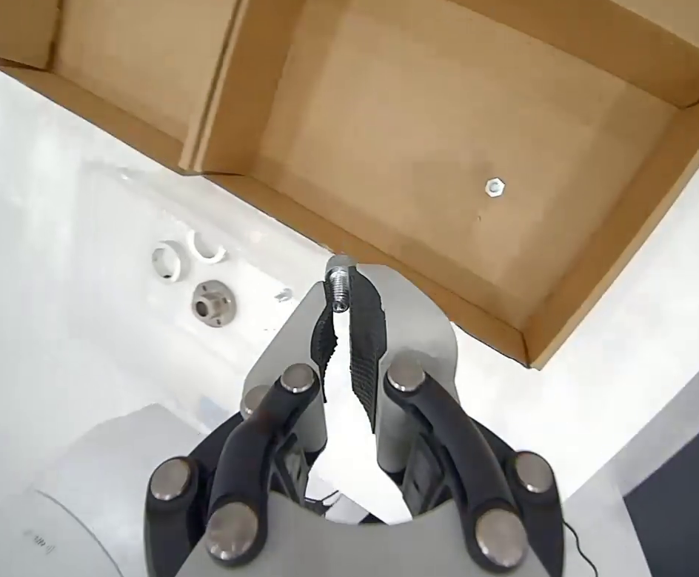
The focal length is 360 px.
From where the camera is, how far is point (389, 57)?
0.291 metres

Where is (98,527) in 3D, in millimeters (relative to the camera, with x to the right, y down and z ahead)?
(-297, 281, 412)

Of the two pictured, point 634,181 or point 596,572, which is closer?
point 634,181

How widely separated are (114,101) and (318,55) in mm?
245

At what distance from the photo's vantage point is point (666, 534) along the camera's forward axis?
77.2cm

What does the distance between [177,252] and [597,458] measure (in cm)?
48.3

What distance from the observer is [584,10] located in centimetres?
19.8

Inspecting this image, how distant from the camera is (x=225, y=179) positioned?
318 millimetres

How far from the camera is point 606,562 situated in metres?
1.058

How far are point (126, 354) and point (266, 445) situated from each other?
537mm

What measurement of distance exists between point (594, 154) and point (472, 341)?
184 mm

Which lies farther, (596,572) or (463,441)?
(596,572)

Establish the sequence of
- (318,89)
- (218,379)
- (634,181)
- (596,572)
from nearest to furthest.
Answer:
(634,181)
(318,89)
(218,379)
(596,572)

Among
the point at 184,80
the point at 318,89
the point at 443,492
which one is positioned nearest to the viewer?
the point at 443,492

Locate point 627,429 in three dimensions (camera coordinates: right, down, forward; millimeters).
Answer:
(246, 127, 292)

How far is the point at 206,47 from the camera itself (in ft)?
1.132

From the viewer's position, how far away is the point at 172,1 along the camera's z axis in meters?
0.347

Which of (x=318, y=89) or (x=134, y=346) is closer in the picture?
(x=318, y=89)

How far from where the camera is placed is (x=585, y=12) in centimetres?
19.9

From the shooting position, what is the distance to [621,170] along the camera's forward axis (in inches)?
9.79

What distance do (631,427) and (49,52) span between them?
2.420ft

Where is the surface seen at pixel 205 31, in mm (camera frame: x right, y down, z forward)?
(-141, -246, 342)

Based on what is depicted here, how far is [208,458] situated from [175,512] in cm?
1.3
